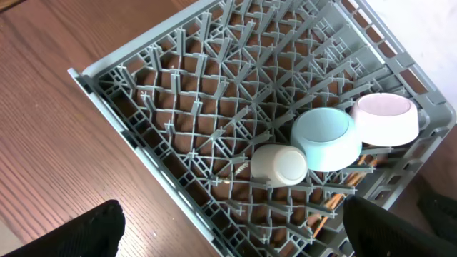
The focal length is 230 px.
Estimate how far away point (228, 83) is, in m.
0.435
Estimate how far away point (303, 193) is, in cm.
44.2
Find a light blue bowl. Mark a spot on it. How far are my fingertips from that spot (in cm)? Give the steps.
Where the fingertips would meet: at (227, 210), depth ≈ 9.5 cm
Light blue bowl: at (324, 135), depth ≈ 36.7 cm
Ahead = object depth - fingertip depth = 36.7 - 9.5 = 27.2 cm
Right of the fingertips ≈ 15.1 cm
Down from the fingertips ≈ -2.2 cm
Straight-line distance = √(ahead² + right² + down²) = √(27.2² + 15.1² + (-2.2)²) = 31.2 cm
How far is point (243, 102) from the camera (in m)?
0.448
